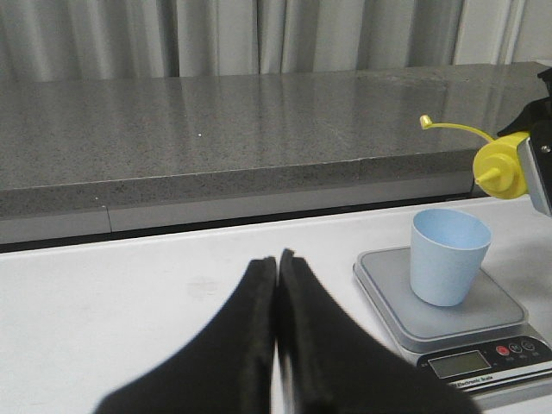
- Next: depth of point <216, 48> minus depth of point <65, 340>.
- 0.697 meters
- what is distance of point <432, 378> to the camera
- 0.066 meters
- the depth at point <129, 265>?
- 0.566 meters
